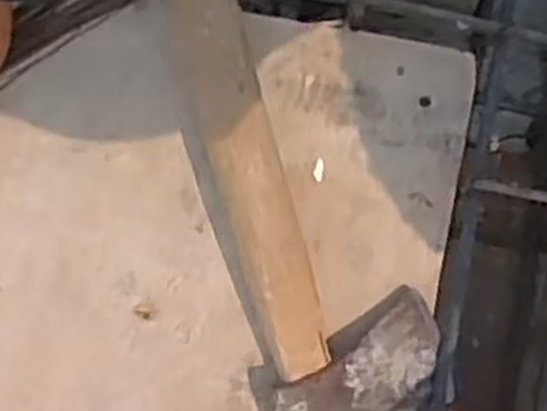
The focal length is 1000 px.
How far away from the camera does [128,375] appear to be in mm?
527

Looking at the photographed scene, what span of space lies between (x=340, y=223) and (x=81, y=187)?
145 mm

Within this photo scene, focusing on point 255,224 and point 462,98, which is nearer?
point 255,224

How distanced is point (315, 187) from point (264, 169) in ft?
0.18

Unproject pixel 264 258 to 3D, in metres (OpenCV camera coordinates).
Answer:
(-0.005, 0.027, 0.501)

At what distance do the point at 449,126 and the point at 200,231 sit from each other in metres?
0.15

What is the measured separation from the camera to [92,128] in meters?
0.56

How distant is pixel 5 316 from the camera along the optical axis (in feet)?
1.76

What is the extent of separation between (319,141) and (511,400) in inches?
7.94

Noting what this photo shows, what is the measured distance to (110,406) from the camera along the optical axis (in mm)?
522

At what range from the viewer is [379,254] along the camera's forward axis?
0.54 metres

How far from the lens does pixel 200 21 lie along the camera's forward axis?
509mm

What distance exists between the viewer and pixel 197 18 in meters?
0.51

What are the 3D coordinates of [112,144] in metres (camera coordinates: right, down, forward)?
(-0.091, -0.034, 0.562)

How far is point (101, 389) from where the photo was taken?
1.721ft

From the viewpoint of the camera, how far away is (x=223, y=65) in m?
0.51

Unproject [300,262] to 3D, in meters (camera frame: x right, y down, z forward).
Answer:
(0.013, 0.029, 0.504)

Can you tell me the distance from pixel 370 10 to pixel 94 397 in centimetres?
25.9

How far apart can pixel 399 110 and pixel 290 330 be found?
0.474ft
